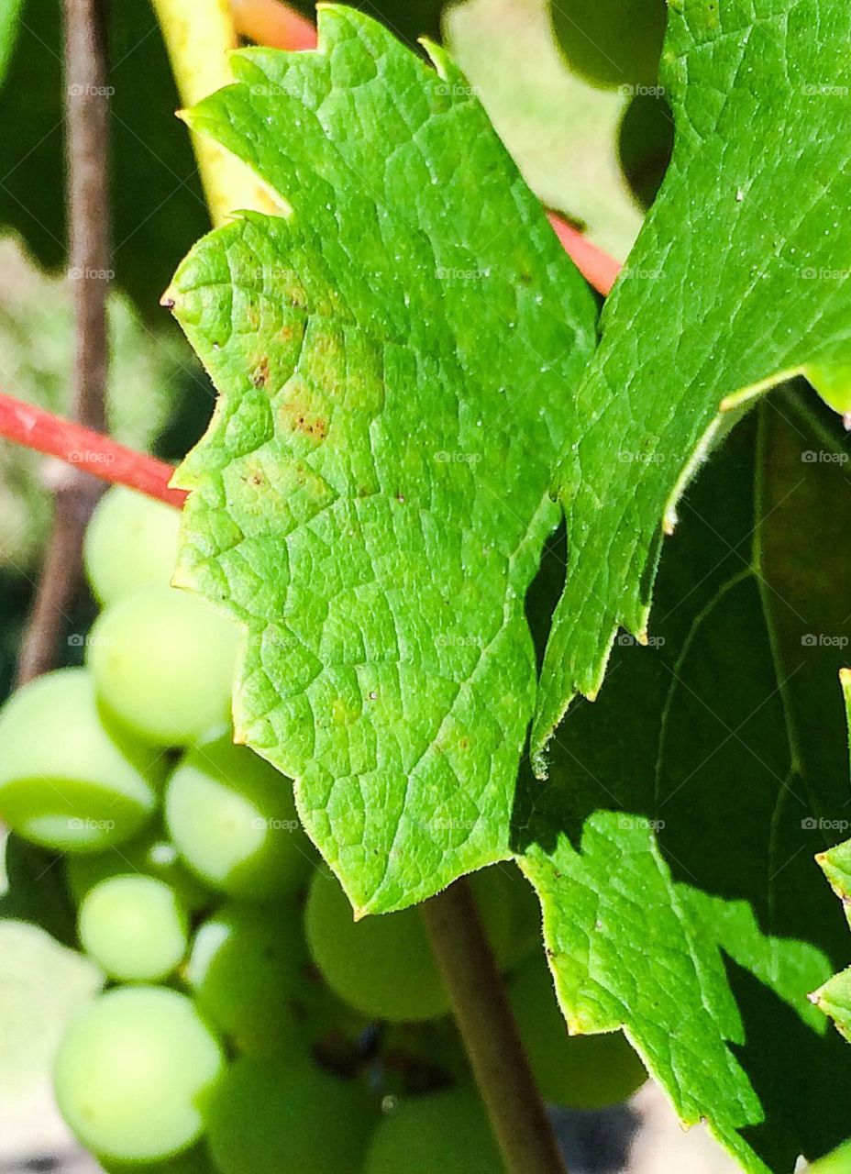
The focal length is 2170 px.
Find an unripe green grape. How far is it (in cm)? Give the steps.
Position in the image: (388, 948)
Edges: (310, 951), (505, 946)
Span in pixels = sqrt((505 - 310)^2 + (951 - 946)^2) = 195 px
True span ≈ 1.4 cm
Distance = focal length * true span / span in pixels = 2170 * 1.4 / 195 = 15.6 cm
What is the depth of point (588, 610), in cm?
12.8
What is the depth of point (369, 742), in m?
0.135
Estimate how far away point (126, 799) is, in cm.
16.6
